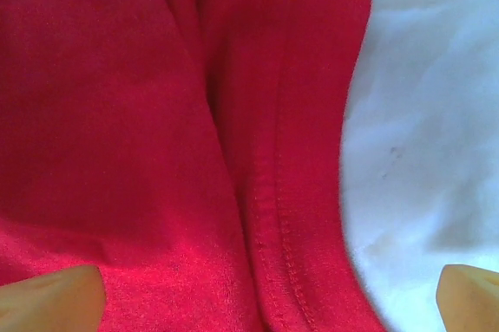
**Question:** Please check if the fingers are aligned to the red cloth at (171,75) within 0.04 m.
**Answer:** No

**Question:** remaining fingertip advance to the red cloth?
**Answer:** 0.024 m

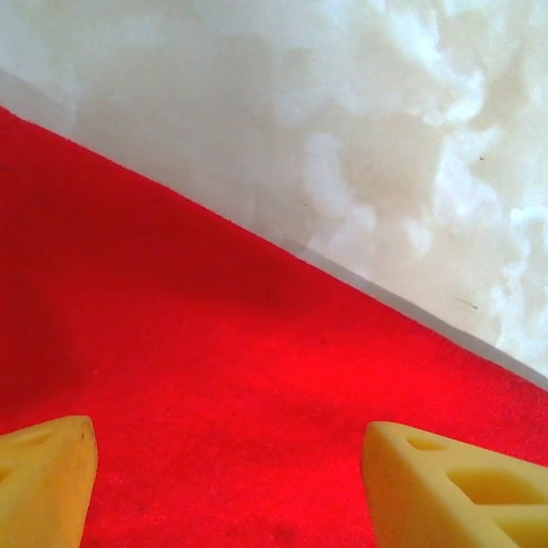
**Question:** remaining fingertip advance to the red cloth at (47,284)?
**Answer:** 0.024 m

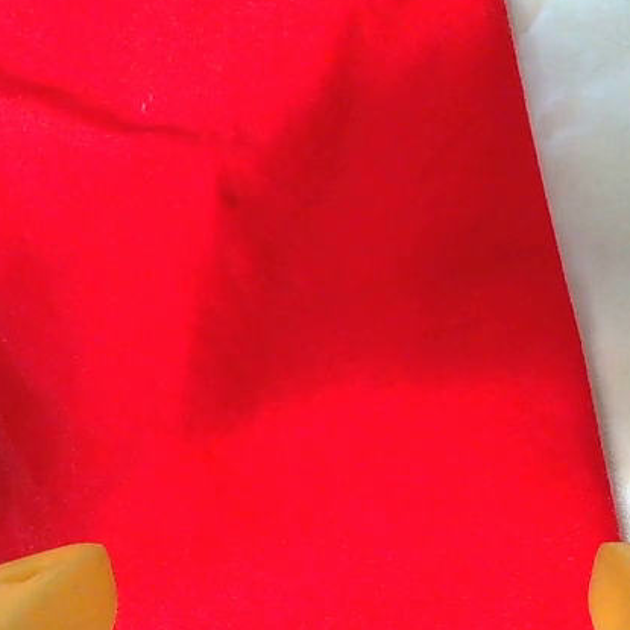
**Question:** remaining fingertip advance to the red cloth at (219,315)?
**Answer:** 0.111 m

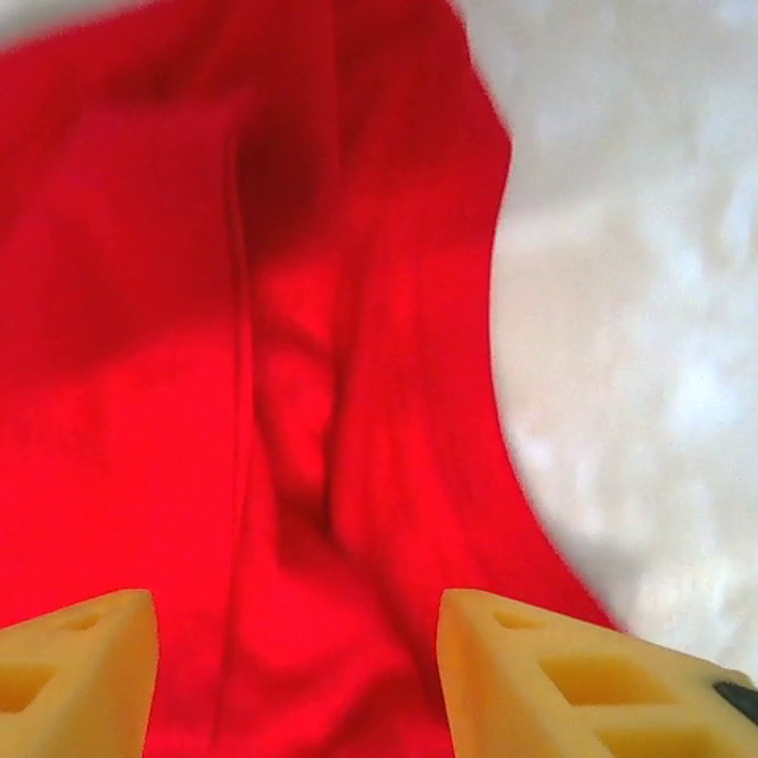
**Question:** remaining fingertip advance to the red cloth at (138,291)?
**Answer:** 0.078 m

